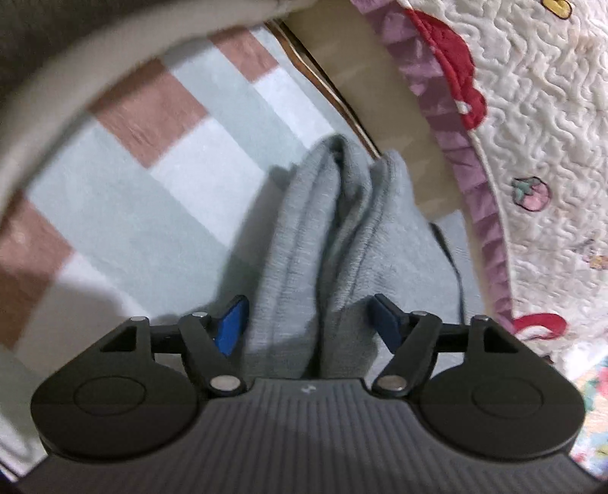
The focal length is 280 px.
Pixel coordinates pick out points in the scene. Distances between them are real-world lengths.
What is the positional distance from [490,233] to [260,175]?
0.392m

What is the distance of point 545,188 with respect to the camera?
0.310 metres

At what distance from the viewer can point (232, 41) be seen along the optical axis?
215mm

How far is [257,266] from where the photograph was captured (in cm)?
18.9

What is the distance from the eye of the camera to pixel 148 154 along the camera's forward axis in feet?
0.469

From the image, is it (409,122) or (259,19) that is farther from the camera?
(409,122)

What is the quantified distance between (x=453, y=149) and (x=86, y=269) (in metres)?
0.406

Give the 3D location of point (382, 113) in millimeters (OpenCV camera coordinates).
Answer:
(101, -164, 348)

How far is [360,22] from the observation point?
0.876ft

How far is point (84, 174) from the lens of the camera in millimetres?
111

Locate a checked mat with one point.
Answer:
(152, 190)

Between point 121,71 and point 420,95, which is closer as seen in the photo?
point 121,71

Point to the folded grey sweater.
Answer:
(334, 243)

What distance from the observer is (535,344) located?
567 millimetres

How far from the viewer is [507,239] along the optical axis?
0.398 meters

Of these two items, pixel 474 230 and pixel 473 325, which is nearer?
pixel 473 325

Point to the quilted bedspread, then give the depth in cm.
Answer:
(532, 114), 25.4 cm

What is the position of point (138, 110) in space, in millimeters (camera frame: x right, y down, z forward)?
(-104, -78, 140)

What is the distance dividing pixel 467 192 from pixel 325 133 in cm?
23.6

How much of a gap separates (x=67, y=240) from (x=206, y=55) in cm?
17.8
